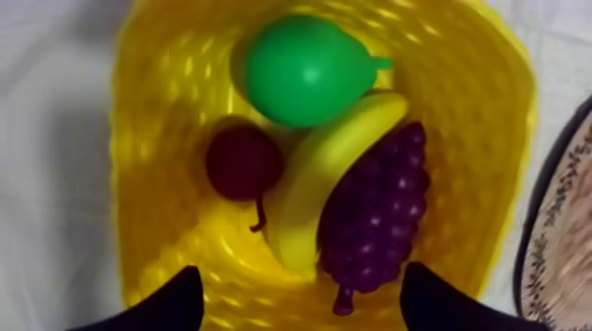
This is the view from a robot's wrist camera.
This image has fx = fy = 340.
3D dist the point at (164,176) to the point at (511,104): 7 inches
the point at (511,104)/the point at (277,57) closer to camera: The point at (511,104)
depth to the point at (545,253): 10 inches
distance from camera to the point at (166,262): 7 inches
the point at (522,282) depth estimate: 10 inches
